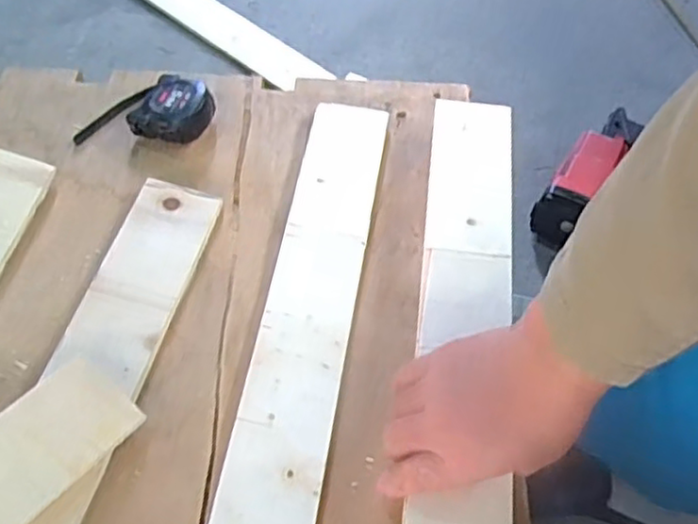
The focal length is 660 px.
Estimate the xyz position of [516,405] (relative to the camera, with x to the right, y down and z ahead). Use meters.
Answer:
(0.100, 0.086, 0.394)

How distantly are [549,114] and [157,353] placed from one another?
0.658 m

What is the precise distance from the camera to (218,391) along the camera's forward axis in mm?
509

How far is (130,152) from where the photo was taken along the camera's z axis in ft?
2.068

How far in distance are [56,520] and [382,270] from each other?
307mm

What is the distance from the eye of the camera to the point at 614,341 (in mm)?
346

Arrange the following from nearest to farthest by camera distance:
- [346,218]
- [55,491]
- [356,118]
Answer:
1. [55,491]
2. [346,218]
3. [356,118]

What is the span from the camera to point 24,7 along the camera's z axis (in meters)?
1.020

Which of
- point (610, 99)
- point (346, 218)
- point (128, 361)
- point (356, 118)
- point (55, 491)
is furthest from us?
point (610, 99)

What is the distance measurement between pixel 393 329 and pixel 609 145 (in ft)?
1.446

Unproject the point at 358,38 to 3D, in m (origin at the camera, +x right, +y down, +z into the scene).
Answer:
(0.015, -0.339, 0.995)

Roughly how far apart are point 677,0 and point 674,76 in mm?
213

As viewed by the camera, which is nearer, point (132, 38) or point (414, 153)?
point (414, 153)

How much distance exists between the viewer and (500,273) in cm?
52.4

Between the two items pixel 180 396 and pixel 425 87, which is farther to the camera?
pixel 425 87

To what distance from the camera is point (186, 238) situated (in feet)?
1.858

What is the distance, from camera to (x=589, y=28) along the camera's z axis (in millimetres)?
1036

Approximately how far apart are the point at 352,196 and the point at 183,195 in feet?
0.496

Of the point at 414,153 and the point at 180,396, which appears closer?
the point at 180,396

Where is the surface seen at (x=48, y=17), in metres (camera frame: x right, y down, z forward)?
(-0.461, -0.375, 1.009)

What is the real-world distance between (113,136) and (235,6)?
481 mm

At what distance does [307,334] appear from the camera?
52.0cm

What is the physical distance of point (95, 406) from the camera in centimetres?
47.1
